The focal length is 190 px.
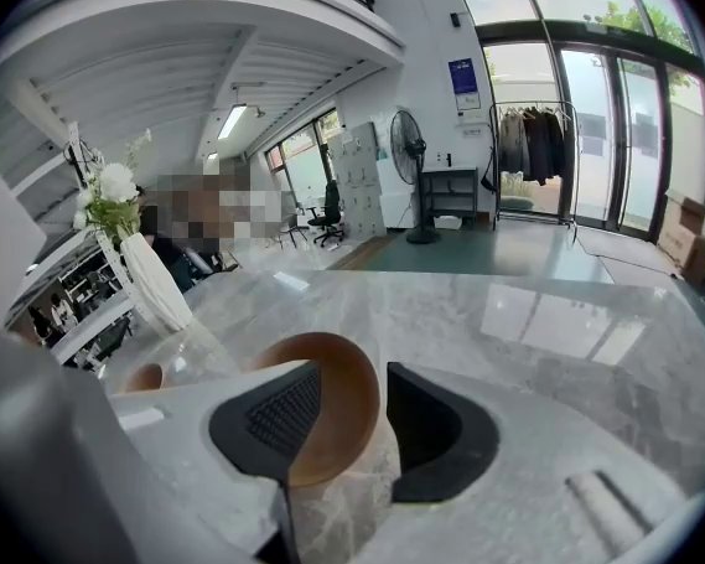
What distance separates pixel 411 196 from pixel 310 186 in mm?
3051

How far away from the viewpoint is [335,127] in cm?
312.9

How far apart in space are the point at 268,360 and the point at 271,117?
16.473 ft

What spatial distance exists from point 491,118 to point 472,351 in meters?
2.863

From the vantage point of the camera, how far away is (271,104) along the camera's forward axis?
2540 mm

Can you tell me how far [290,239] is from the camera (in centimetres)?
425.1

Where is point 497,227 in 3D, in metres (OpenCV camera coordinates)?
(1.903, -0.693, 2.044)

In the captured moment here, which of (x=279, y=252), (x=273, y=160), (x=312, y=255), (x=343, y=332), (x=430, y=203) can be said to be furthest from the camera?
(x=273, y=160)

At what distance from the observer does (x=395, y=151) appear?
2159 mm

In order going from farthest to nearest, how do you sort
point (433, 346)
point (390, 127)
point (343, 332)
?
point (390, 127) > point (343, 332) > point (433, 346)

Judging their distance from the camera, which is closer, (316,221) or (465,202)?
(465,202)

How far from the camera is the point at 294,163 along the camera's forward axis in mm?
4264

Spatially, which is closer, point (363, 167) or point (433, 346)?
point (433, 346)

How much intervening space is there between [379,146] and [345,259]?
172.8cm

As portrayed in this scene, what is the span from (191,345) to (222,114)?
3957 mm

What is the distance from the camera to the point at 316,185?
4.212 meters

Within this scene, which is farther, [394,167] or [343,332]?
[394,167]

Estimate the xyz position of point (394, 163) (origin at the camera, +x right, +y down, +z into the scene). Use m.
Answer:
(0.561, -1.569, 2.185)

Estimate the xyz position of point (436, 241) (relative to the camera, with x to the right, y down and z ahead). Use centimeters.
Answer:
(100.2, -47.9, 208.6)

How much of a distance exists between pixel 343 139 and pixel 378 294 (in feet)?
10.269

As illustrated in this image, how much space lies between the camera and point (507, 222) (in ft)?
6.873

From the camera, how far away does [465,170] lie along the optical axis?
1.945m

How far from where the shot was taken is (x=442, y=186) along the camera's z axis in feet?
7.412
